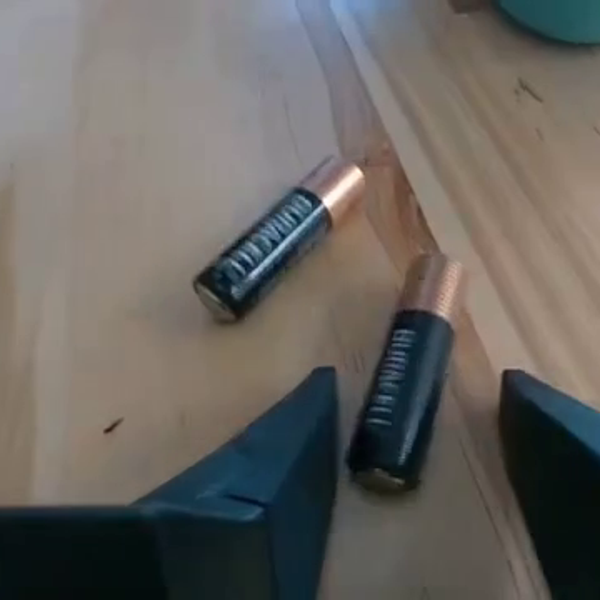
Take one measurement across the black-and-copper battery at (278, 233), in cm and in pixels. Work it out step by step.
Real size ~ 1.2 cm
Edge pixels: (262, 216), (301, 257)
Size in the image = sqrt((301 - 262)**2 + (257 - 216)**2) = 57 px
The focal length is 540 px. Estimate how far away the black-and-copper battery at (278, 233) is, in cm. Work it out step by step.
Distance = focal length * real size / size in the image = 540 * 1.2 / 57 = 11.4 cm
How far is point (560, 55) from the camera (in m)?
0.171
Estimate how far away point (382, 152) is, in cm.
14.1
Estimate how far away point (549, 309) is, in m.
0.117
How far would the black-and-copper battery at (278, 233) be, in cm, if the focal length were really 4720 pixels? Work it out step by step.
Distance = focal length * real size / size in the image = 4720 * 1.2 / 57 = 99.4 cm
